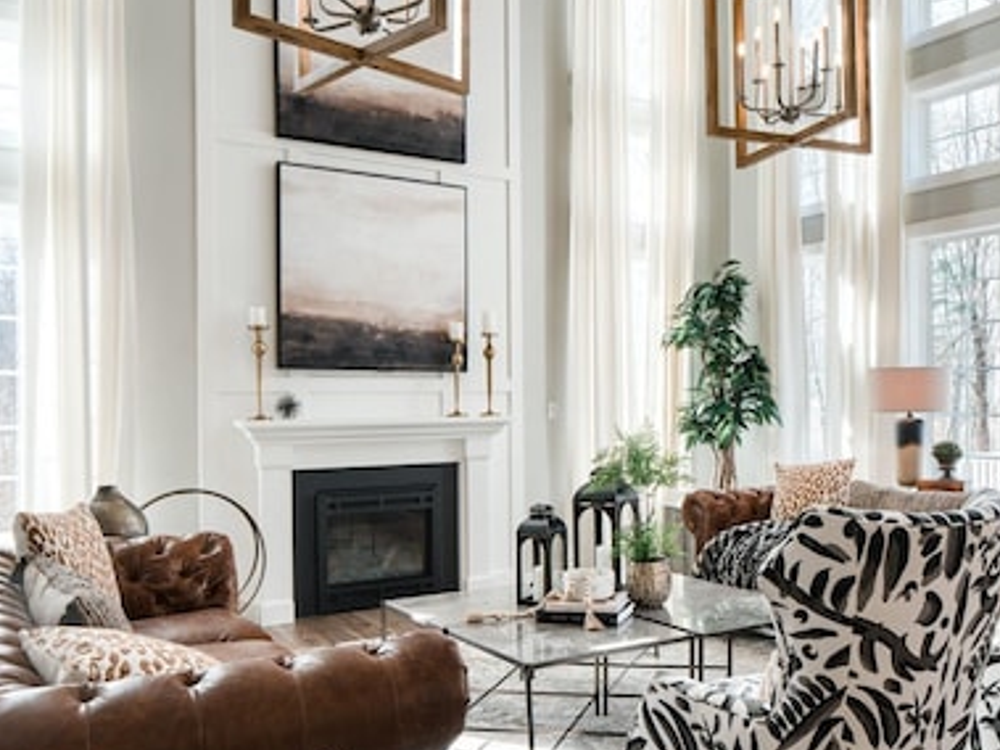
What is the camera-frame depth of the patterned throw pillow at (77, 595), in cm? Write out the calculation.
Opposite edges: (25, 559), (128, 628)
Actual size across the line of sight ~ 33.5 cm
Size in pixels = sqrt((128 - 25)**2 + (628 - 559)**2) = 124 px
Focal length ~ 1030 px
Depth = focal length * actual size / size in pixels = 1030 * 33.5 / 124 = 278.3 cm
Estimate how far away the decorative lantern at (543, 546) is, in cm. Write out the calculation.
Opposite edges: (535, 504), (535, 604)
Actual size across the line of sight ~ 38.7 cm
Size in pixels = 604 - 504 = 100 px
Depth = focal length * actual size / size in pixels = 1030 * 38.7 / 100 = 398.6 cm
